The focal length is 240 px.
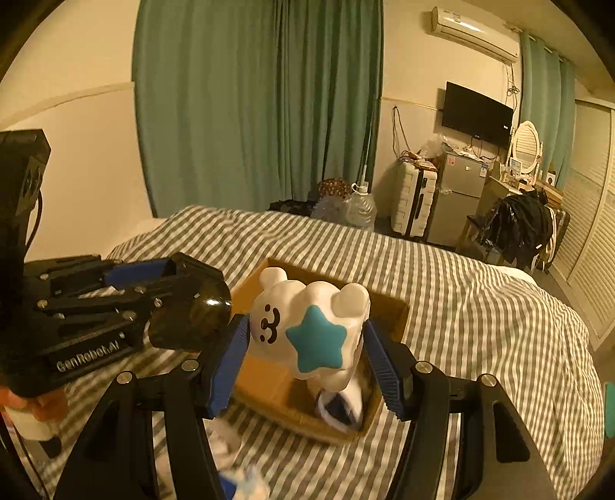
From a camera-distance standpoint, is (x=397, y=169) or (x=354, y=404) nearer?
(x=354, y=404)

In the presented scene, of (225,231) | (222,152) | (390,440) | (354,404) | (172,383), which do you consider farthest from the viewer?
(222,152)

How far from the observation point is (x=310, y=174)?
226.1 cm

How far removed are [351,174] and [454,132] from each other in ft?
3.616

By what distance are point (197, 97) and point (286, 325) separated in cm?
126.2

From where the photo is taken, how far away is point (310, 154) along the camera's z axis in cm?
213.8

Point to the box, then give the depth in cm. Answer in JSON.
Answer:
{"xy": [268, 378], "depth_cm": 30.2}

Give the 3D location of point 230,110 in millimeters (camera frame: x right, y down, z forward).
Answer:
(-470, -893, 1185)

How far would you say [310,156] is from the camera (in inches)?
84.55

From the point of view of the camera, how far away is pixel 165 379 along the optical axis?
0.206 feet

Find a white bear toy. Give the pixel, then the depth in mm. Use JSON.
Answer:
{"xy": [303, 330], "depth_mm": 95}

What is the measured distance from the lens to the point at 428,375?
68mm

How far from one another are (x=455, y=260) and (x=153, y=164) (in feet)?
3.506

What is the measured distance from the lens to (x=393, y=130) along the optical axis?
5.814 feet

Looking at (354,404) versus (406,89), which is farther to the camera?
(406,89)

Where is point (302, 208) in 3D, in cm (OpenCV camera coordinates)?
(-4.5, -47.0, 223.4)

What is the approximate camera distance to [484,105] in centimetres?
130.1

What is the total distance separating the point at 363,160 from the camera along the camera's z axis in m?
2.071

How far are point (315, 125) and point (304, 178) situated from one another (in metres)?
0.552
